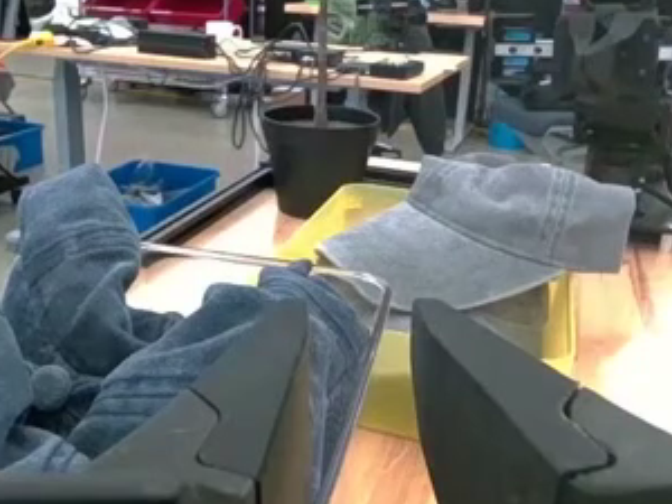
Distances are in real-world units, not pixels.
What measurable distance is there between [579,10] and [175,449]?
60.3 centimetres

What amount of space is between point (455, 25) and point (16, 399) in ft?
16.203

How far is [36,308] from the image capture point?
11.43 inches

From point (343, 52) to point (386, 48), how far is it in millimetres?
460

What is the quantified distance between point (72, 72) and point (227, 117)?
65.16 inches

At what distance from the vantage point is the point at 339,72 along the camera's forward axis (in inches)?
87.47

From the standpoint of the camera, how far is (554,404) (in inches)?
2.91

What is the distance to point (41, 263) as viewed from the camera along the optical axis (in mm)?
299

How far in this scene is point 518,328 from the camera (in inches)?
18.72

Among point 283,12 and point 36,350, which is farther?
point 283,12

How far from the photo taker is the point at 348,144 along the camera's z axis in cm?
72.0

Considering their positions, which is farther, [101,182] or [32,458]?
[101,182]

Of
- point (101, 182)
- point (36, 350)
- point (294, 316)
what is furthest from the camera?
point (101, 182)

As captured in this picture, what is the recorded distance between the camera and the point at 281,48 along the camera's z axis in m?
2.526

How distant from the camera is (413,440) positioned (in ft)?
1.360

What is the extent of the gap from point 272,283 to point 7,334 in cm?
12.3

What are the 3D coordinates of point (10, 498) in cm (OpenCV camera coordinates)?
(-1.6, 1.2, 3.4)

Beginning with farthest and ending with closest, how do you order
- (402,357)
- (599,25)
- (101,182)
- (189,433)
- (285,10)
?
(285,10)
(599,25)
(402,357)
(101,182)
(189,433)

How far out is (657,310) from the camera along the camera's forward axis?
593 mm

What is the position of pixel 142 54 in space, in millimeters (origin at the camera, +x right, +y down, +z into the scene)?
(-673, -683, 2444)

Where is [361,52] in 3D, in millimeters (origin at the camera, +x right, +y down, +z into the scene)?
(89, -725, 2608)

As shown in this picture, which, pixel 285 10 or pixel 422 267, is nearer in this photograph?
pixel 422 267

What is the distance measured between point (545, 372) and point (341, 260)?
388 mm
